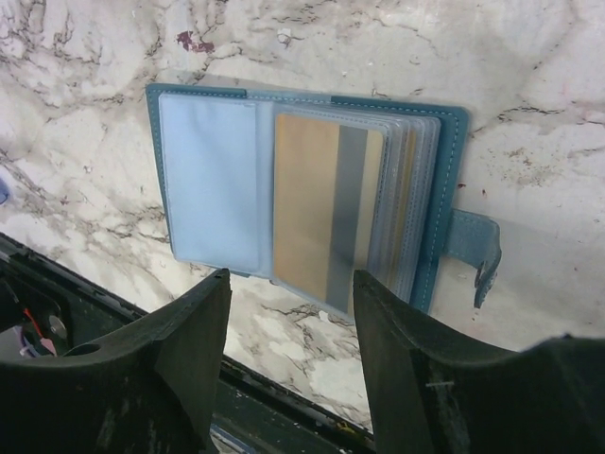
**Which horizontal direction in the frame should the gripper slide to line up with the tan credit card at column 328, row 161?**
right

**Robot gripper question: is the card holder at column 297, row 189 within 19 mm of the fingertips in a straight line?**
No.

